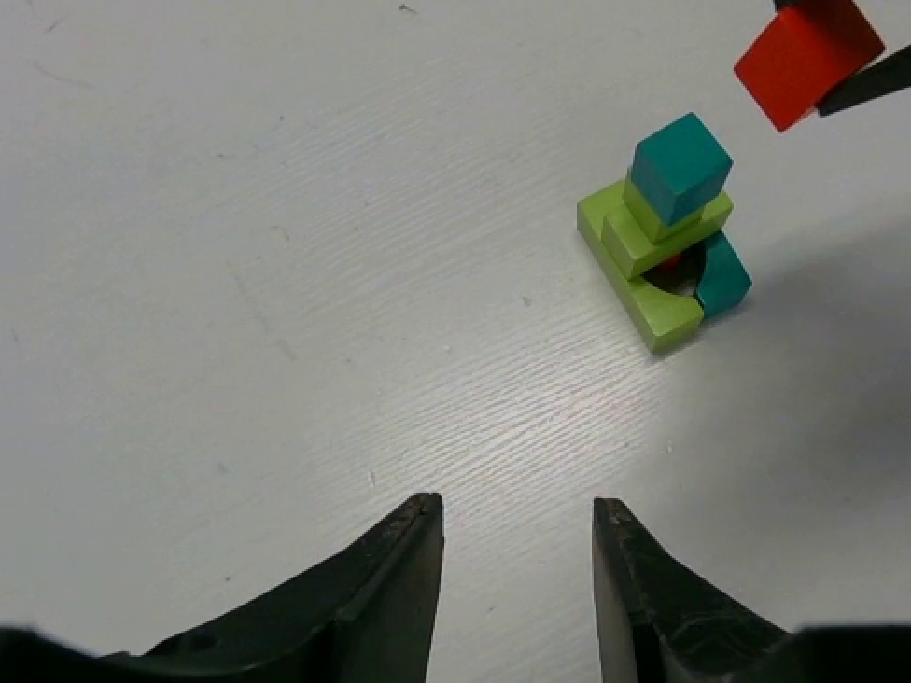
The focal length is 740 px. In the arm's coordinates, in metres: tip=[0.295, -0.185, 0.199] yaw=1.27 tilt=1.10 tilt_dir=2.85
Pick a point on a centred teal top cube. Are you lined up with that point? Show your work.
Centred teal top cube: pixel (680, 163)
Spot straight below the gripper: (538, 556)
Error right in the image ≈ 0.053 m
Error up in the image ≈ 0.134 m
Image right, in the arm's axes = (cos(yaw), sin(yaw)) = (cos(1.27), sin(1.27)) = (0.296, 0.955)
Image up, in the arm's axes = (-sin(yaw), cos(yaw)) = (-0.955, 0.296)
Move = error right · image right + error up · image up = 0.053 · (0.296, 0.955) + 0.134 · (-0.955, 0.296) = (-0.112, 0.090) m
Target = tip + move = (0.295, -0.185) + (-0.112, 0.090) = (0.183, -0.095) m
Distance to move = √((-0.112)² + 0.090²) = 0.144 m
Lined up (within 0.02 m)? 0.144 ≥ 0.02, so no
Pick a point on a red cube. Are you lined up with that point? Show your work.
Red cube: pixel (818, 41)
Spot straight below the gripper: (538, 556)
Error right in the image ≈ 0.079 m
Error up in the image ≈ 0.129 m
Image right, in the arm's axes = (cos(yaw), sin(yaw)) = (cos(1.27), sin(1.27)) = (0.296, 0.955)
Image up, in the arm's axes = (-sin(yaw), cos(yaw)) = (-0.955, 0.296)
Move = error right · image right + error up · image up = 0.079 · (0.296, 0.955) + 0.129 · (-0.955, 0.296) = (-0.100, 0.114) m
Target = tip + move = (0.295, -0.185) + (-0.100, 0.114) = (0.195, -0.071) m
Distance to move = √((-0.100)² + 0.114²) = 0.152 m
Lined up (within 0.02 m)? 0.152 ≥ 0.02, so no
